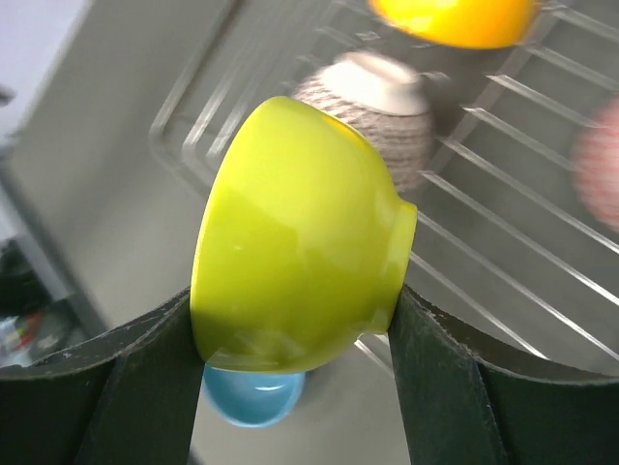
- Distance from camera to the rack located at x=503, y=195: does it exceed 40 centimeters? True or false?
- false
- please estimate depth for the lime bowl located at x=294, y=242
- approx. 10.7 centimeters
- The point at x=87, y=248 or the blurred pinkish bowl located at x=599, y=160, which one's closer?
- the blurred pinkish bowl located at x=599, y=160
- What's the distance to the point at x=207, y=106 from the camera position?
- approx. 44.3 centimeters
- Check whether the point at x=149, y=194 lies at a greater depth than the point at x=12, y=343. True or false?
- false
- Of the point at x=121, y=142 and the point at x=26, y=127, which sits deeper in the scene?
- the point at x=26, y=127
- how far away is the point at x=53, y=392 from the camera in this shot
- approx. 5.2 centimeters
